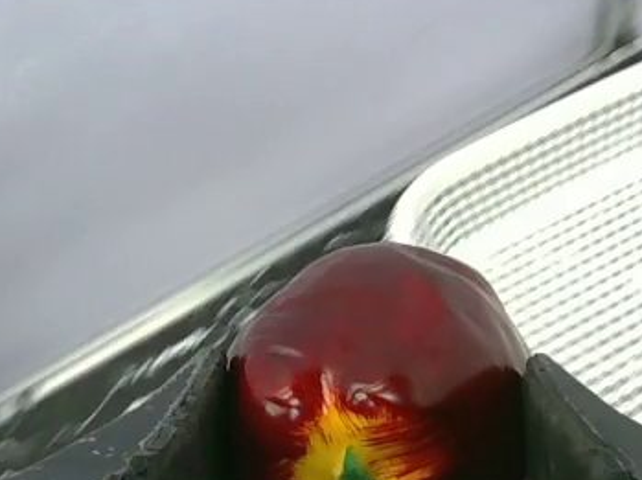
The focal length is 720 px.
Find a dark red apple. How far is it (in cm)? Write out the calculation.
Location: (376, 361)
Endpoints: (233, 413), (523, 422)
Size in pixels = sqrt((523 - 233)**2 + (422 - 413)**2) = 290 px
True size ~ 5.2 cm
Depth = focal length * true size / size in pixels = 720 * 5.2 / 290 = 12.9 cm
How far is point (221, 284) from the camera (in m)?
0.601
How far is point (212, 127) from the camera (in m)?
0.562
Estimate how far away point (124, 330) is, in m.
0.594
